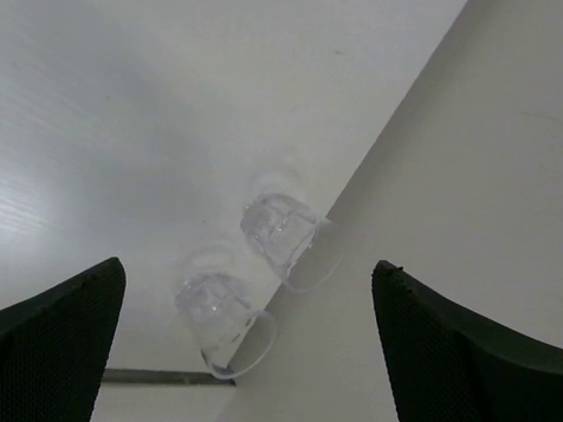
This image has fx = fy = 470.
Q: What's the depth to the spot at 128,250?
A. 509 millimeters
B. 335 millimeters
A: B
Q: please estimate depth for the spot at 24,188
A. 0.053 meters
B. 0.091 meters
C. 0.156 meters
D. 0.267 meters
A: D
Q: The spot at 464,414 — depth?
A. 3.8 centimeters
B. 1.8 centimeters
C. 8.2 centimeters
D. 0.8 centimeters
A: C
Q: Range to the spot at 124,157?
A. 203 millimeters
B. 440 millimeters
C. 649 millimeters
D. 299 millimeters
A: D
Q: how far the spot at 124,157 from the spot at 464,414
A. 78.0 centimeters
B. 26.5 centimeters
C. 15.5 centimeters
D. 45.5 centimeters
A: B
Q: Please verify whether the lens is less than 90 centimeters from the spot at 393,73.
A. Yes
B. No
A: A
